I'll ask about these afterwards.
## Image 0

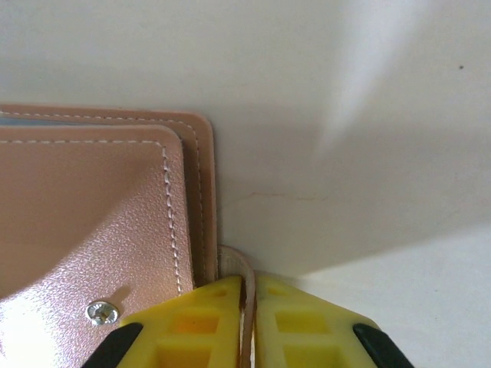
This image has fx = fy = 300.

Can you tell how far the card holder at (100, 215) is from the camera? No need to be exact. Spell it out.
Seven centimetres
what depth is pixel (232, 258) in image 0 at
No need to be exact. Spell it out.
Nine centimetres
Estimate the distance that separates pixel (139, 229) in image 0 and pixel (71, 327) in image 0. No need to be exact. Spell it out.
Four centimetres
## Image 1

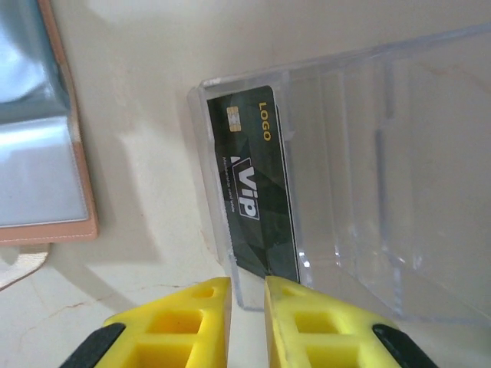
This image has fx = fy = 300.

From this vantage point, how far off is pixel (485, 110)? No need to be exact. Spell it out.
Fourteen centimetres
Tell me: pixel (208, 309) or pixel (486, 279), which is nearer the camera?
Pixel (208, 309)
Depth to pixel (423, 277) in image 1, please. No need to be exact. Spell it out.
Seventeen centimetres
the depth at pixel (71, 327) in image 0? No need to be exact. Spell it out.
Nine centimetres
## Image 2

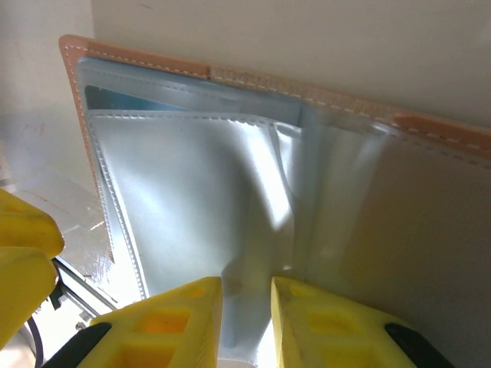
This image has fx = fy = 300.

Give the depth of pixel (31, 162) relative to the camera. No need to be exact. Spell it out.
Seventeen centimetres
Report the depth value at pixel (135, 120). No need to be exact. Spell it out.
Nine centimetres
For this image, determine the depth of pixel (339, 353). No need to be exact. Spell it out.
Six centimetres
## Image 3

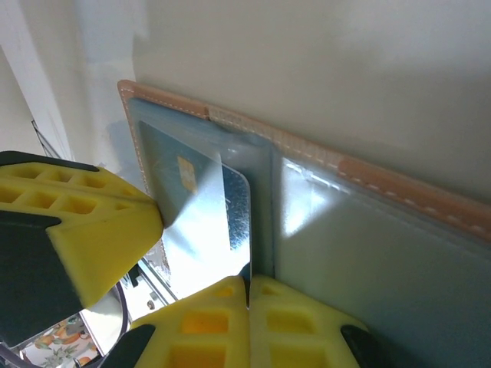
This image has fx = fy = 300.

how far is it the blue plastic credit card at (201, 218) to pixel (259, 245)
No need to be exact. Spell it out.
Three centimetres
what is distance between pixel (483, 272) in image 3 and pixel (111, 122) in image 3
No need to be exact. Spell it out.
Seventeen centimetres
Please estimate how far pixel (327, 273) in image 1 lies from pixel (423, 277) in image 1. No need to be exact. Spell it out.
Five centimetres
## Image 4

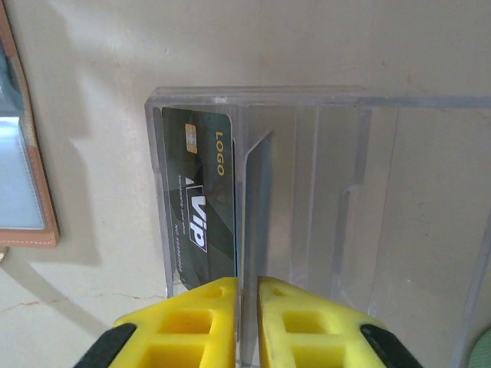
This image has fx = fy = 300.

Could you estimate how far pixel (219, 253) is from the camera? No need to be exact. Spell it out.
Twelve centimetres
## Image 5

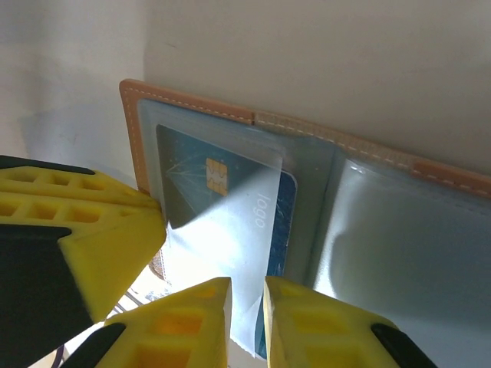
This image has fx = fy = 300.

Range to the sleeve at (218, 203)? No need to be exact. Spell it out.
Ten centimetres
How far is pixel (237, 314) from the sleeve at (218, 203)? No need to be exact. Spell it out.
Five centimetres
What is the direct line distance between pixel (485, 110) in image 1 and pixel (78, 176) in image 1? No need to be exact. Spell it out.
Twenty-two centimetres
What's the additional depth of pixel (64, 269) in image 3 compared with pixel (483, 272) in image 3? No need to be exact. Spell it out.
Five centimetres
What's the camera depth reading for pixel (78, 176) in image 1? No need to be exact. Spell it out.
Seventeen centimetres
